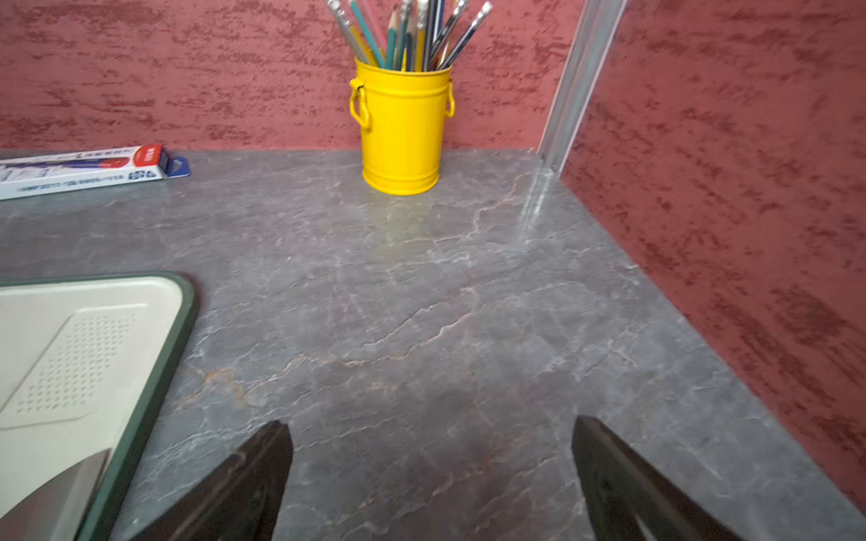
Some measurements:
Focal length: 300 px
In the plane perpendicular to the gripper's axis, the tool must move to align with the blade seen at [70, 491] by 6.7 in left and 2.6 in down.
